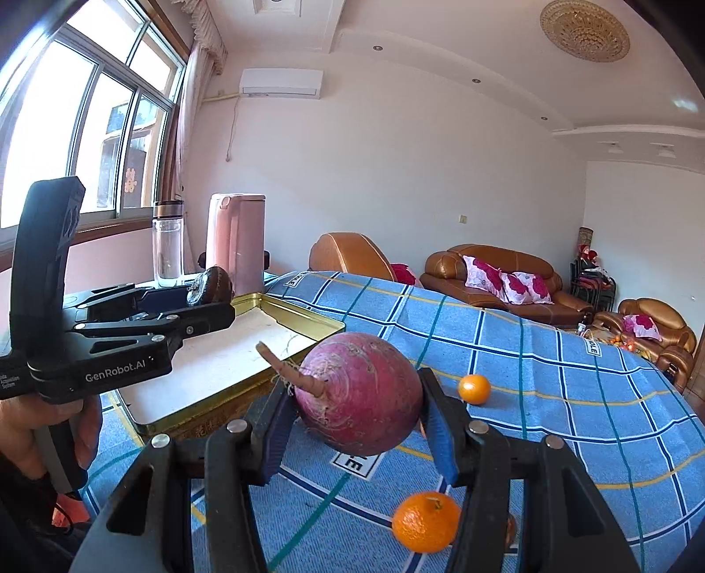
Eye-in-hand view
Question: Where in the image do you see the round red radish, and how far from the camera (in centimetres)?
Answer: (359, 399), 8 centimeters

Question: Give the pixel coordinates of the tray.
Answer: (304, 315)

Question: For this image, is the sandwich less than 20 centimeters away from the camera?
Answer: There isn't a sandwich in this view.

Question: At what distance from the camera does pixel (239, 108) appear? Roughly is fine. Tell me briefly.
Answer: Pixel (239, 108) sits about 195 centimeters away.

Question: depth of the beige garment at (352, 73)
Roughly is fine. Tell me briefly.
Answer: I can't find the beige garment in this picture.

